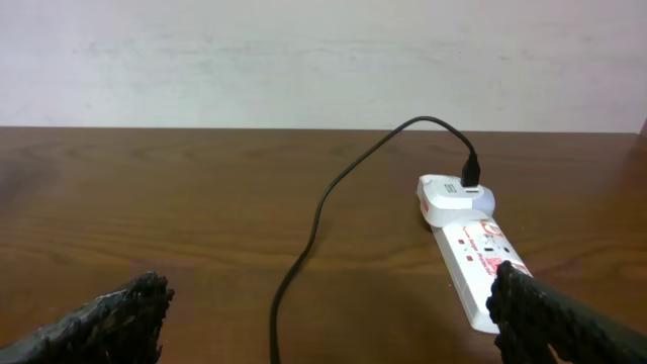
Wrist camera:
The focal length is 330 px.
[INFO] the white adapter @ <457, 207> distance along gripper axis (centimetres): 20.2
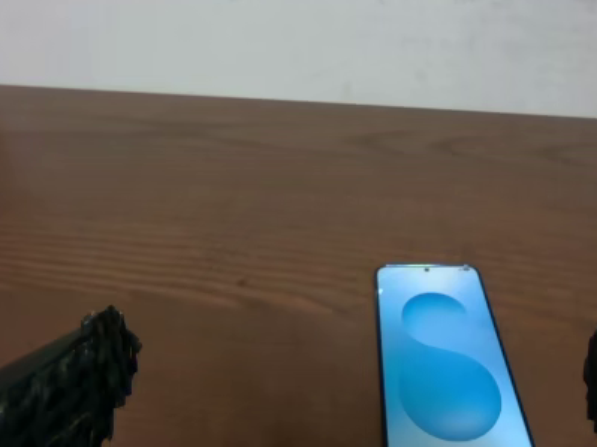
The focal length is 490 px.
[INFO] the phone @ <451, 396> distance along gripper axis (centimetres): 11.2
